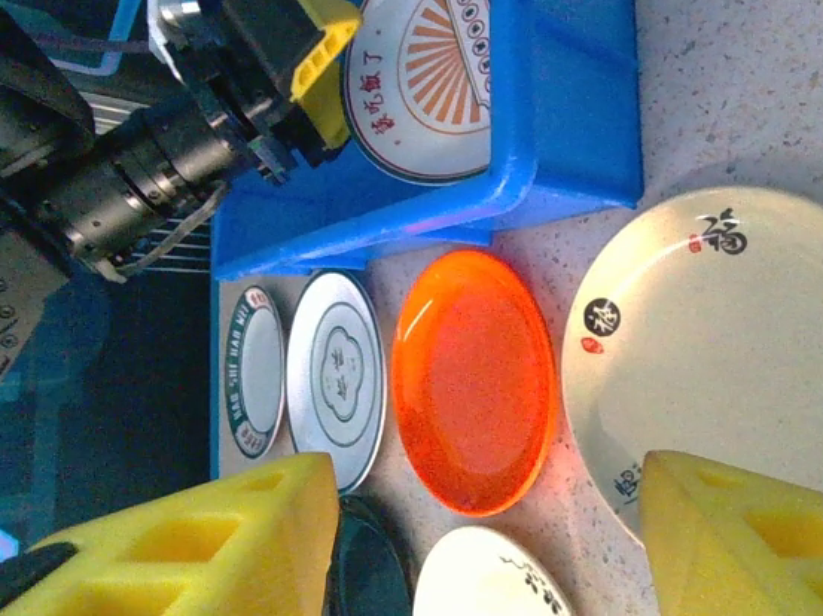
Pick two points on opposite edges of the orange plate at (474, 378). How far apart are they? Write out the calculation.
Actual size ≈ 14.8 cm
Edge pixels: (451, 254), (498, 513)
Size in pixels = √((498 − 451)² + (513 − 254)²) = 263 px
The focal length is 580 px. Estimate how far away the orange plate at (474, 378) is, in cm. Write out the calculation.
Distance = focal length × actual size / size in pixels = 580 × 14.8 / 263 = 32.6 cm
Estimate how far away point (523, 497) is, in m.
0.32
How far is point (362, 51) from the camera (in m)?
0.37
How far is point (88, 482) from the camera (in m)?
0.72
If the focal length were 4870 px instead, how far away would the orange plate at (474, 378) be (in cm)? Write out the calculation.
Distance = focal length × actual size / size in pixels = 4870 × 14.8 / 263 = 274.1 cm
